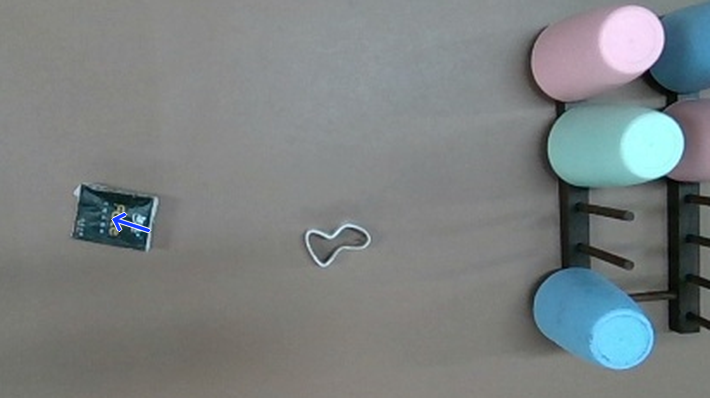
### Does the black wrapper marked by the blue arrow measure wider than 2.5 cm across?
Yes.

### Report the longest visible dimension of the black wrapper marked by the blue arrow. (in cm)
Approx. 7.6 cm.

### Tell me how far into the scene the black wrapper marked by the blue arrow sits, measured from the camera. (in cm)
Approx. 65.1 cm.

